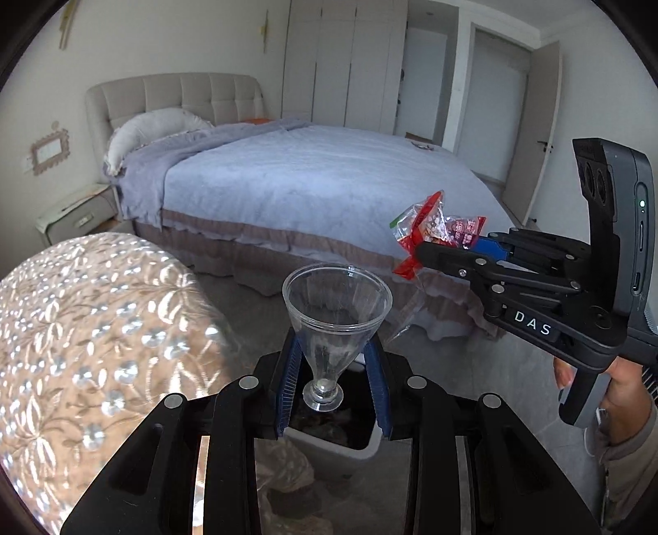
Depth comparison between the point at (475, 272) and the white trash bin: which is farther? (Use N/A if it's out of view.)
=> The white trash bin
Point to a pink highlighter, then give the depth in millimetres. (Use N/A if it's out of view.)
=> N/A
